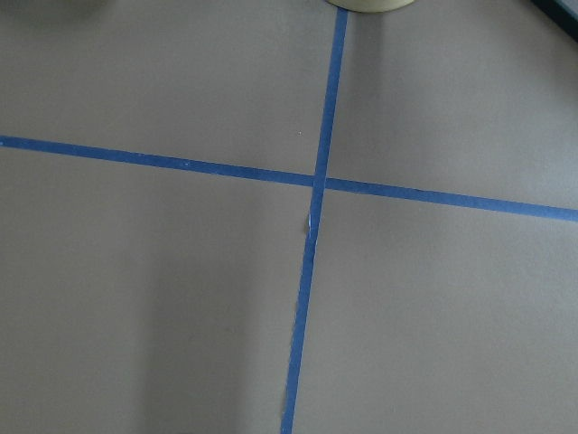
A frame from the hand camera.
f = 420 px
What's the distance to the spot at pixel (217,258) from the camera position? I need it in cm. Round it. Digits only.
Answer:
36
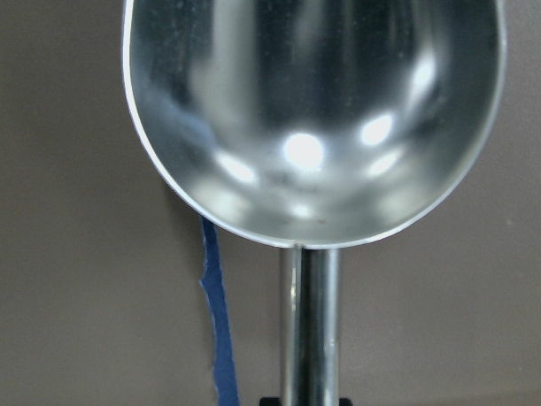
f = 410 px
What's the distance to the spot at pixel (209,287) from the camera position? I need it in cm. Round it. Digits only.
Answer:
17
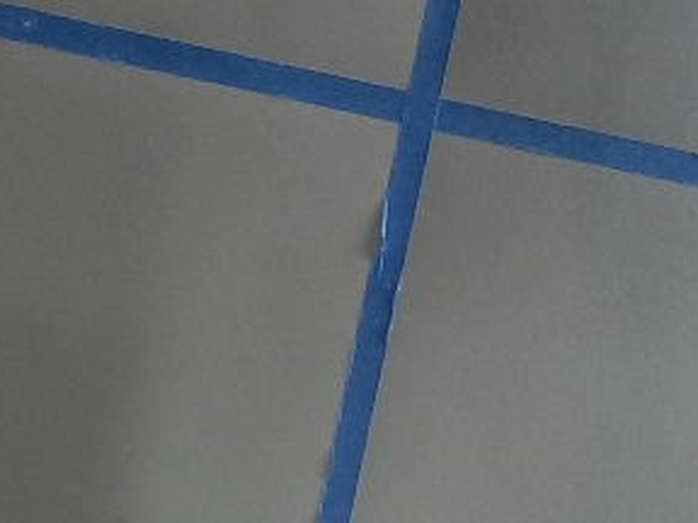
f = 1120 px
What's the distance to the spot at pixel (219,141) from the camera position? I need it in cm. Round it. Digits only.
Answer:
33
